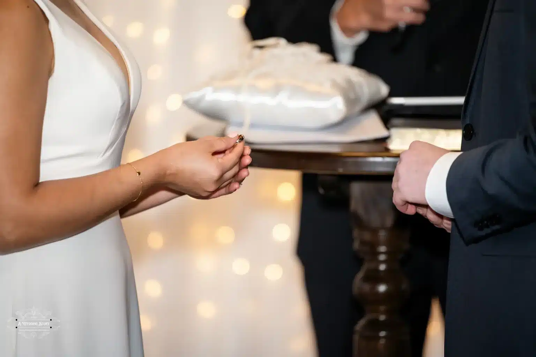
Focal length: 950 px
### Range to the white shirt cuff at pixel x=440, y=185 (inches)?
Approximately 53.4 in

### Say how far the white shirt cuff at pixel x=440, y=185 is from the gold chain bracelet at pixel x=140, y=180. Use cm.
Approximately 42.9 cm

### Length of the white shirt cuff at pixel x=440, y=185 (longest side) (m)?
Approximately 0.083 m

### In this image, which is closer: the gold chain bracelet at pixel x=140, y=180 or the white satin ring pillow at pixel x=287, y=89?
The gold chain bracelet

